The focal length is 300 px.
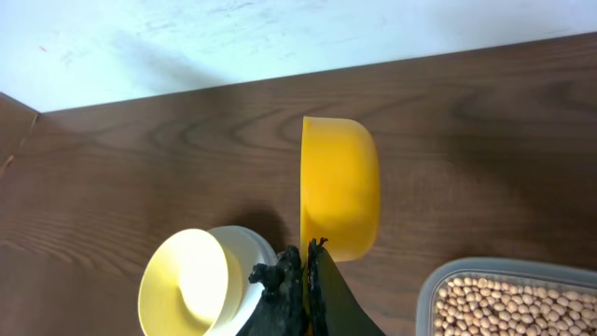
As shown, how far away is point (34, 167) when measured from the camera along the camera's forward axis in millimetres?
727

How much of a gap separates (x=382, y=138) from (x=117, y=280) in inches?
17.66

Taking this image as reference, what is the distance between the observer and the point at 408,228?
328mm

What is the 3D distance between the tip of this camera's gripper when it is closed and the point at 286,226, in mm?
296

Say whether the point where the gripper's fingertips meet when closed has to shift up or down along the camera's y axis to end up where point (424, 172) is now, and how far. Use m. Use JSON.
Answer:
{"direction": "up", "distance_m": 0.028}

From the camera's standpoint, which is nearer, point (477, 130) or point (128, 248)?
point (477, 130)

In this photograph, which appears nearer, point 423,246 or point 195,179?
point 423,246

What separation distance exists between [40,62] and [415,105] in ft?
2.371

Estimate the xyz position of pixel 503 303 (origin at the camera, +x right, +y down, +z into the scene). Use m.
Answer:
(0.162, 0.107, 0.233)

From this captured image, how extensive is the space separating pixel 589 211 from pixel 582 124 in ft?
0.305

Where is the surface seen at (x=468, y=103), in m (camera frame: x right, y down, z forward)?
(0.209, -0.076, 0.362)

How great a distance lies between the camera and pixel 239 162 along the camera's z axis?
46.6cm

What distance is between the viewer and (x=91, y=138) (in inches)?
26.61

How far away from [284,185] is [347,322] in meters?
0.355

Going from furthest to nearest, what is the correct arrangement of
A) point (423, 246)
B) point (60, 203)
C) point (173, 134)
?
point (60, 203) > point (173, 134) > point (423, 246)

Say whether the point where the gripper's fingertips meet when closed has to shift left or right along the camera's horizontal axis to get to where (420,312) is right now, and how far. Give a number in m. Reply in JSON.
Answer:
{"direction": "right", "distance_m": 0.097}

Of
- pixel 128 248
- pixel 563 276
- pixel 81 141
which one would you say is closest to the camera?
pixel 563 276

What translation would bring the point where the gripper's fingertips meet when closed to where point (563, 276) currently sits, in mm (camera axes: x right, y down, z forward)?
(188, 43, 116)

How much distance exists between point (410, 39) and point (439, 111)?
106 millimetres

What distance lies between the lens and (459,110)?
0.363 meters

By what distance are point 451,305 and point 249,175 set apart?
0.299 meters

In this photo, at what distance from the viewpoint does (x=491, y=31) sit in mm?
366

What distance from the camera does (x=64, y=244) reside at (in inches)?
21.82

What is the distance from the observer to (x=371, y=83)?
0.430 m

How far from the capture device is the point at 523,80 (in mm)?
348

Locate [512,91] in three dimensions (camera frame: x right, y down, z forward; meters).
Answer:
(0.252, -0.086, 0.348)

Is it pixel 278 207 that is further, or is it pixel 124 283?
pixel 124 283
